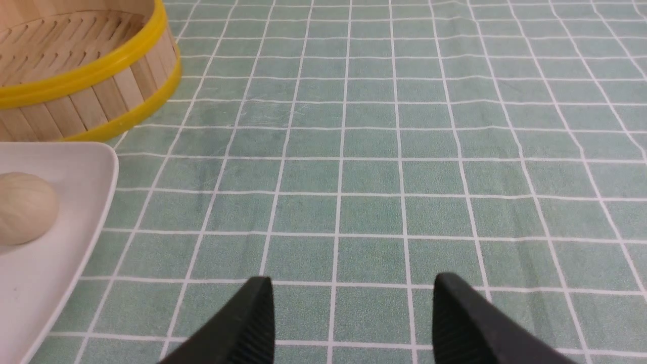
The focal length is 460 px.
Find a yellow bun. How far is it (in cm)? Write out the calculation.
Location: (28, 195)
Endpoints: (29, 174), (29, 240)
Size in the image = 240 - 174 = 66 px
Physical size ≈ 4.5 cm
Distance = focal length · physical size / size in the image = 460 · 4.5 / 66 = 31.4 cm
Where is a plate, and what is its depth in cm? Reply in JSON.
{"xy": [43, 263], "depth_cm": 30.2}
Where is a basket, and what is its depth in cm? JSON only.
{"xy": [91, 66], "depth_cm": 35.9}
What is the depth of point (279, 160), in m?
0.373
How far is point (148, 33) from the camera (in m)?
0.395
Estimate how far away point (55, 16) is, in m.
0.496
